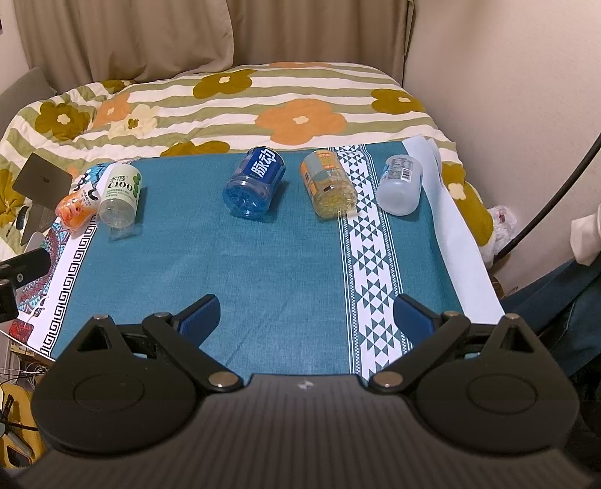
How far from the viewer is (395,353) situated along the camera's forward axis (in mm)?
270

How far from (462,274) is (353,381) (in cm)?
27.0

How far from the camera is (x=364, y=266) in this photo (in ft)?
1.11

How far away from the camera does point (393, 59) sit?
1236 millimetres

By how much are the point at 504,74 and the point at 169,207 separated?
38.17 inches

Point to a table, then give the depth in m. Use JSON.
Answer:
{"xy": [443, 226], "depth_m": 0.318}

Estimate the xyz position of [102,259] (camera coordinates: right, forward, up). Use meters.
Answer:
(-0.301, 0.338, -0.043)

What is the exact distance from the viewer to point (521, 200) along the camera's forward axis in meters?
0.65

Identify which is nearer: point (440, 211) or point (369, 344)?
point (369, 344)

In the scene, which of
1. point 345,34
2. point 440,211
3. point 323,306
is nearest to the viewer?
point 323,306

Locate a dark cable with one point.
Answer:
[560,195]

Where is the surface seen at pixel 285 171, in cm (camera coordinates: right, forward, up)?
(-2.9, 44.1, 9.5)

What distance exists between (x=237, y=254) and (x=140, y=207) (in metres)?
0.20

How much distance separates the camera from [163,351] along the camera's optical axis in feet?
0.22

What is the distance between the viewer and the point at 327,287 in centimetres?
32.1

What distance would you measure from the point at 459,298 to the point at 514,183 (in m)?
0.67

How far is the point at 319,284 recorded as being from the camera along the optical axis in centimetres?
32.3

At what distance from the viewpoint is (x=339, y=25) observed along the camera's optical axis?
1.17 metres

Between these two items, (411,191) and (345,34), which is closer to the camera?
(411,191)
